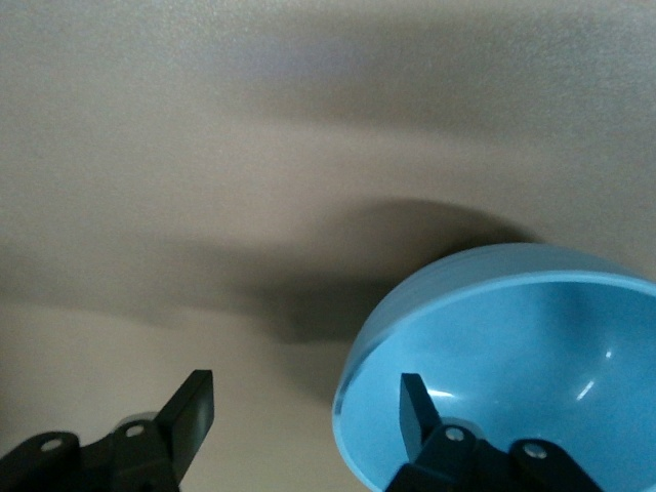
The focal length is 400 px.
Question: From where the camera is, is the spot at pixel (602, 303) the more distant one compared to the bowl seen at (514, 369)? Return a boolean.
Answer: False

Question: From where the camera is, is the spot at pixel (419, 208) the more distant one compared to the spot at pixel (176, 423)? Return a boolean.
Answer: True

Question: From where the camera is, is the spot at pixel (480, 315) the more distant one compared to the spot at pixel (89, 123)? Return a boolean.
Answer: True

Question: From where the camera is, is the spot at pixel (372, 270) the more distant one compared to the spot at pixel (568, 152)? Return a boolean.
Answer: True

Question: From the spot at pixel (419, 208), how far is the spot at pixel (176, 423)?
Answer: Roughly 11.6 cm.

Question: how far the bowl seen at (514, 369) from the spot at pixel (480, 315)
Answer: Somewhere around 3.7 cm.

